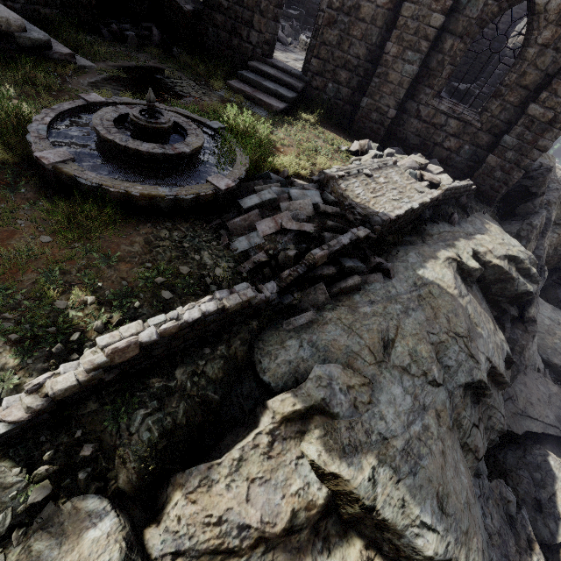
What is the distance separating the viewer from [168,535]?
2.82 meters

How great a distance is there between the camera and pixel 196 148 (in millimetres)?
5766

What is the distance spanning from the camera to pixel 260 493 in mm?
3178

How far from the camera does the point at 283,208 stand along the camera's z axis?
5625mm

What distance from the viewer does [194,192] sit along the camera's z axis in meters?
5.09

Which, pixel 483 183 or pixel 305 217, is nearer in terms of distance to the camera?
pixel 305 217

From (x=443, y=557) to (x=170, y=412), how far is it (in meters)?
3.73

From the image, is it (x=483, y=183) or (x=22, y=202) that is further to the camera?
(x=483, y=183)

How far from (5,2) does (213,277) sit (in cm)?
1118

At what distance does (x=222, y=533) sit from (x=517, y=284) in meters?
10.3

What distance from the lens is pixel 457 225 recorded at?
8.91m

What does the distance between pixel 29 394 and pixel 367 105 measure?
41.1ft

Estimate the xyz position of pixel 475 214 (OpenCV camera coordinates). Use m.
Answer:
(7.02, -2.38, 10.09)

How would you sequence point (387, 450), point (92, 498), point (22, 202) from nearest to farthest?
point (92, 498) < point (387, 450) < point (22, 202)

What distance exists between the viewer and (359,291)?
5559 mm

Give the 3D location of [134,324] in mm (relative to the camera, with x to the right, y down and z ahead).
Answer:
(-1540, 467, 2959)

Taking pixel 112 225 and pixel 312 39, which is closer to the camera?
pixel 112 225

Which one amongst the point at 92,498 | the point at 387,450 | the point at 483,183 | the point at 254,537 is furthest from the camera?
the point at 483,183

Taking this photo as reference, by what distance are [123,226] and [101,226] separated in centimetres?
32

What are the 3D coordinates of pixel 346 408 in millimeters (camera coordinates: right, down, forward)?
(903, 1752, 3826)

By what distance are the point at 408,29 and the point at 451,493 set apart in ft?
40.3

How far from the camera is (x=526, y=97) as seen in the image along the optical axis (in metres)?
8.99

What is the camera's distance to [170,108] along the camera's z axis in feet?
23.7
